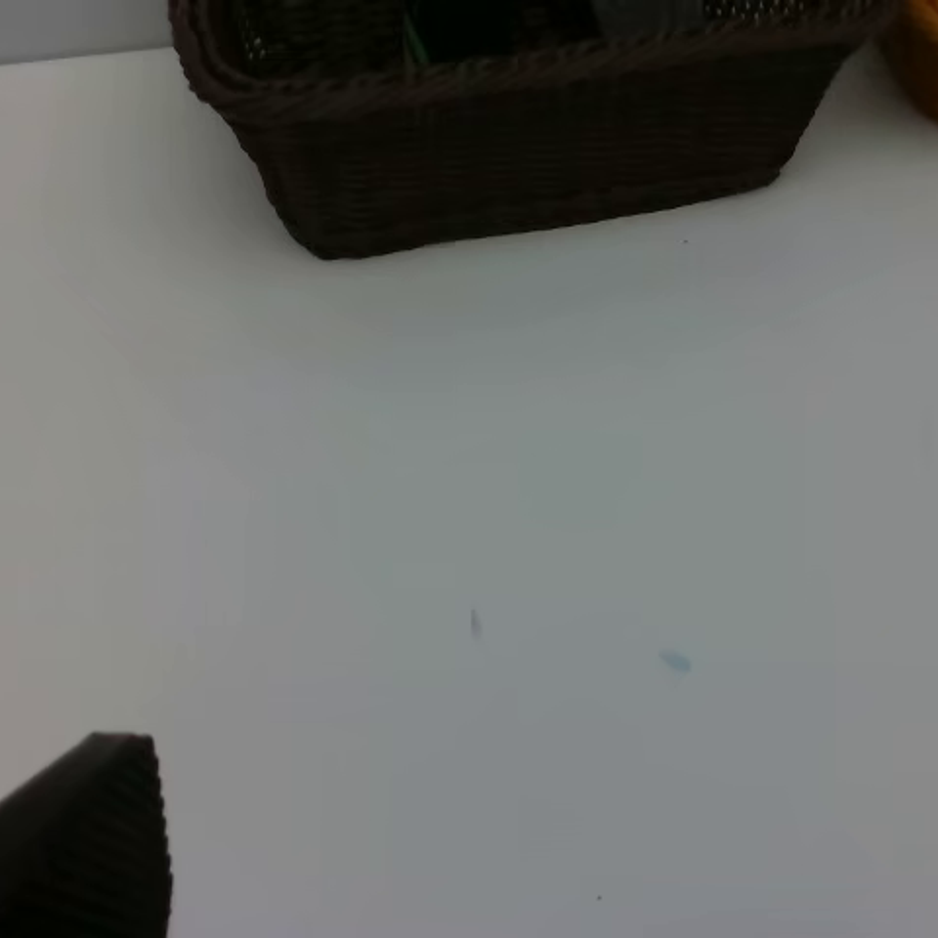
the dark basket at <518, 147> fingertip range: 42 cm
